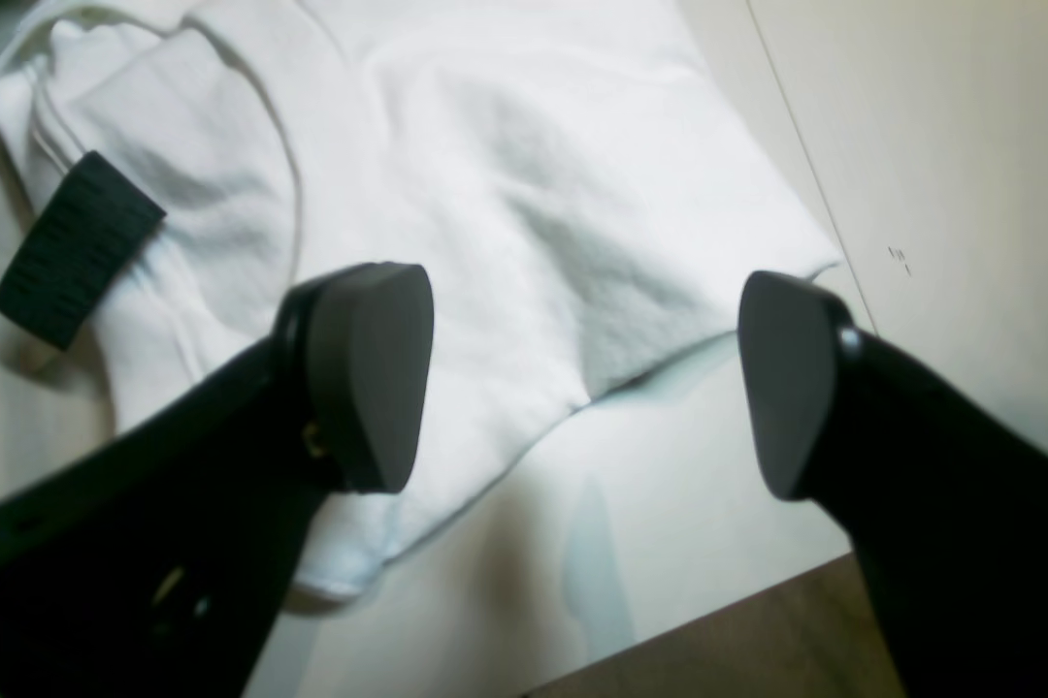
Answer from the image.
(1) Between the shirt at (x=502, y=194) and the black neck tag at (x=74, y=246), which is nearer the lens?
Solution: black neck tag
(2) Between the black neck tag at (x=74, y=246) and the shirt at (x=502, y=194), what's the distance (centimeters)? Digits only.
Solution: 11.7
